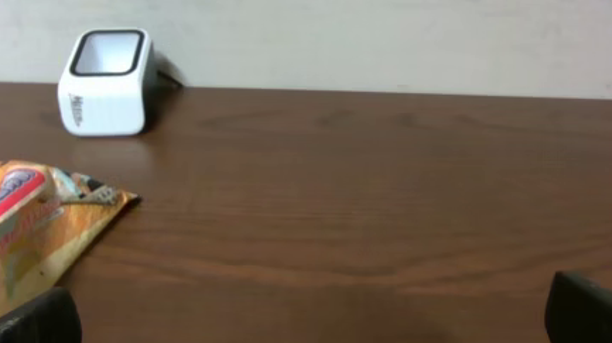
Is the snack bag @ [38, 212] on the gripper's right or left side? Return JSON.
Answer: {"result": "left"}
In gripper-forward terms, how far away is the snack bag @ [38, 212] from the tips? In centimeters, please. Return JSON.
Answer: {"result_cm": 19.1}
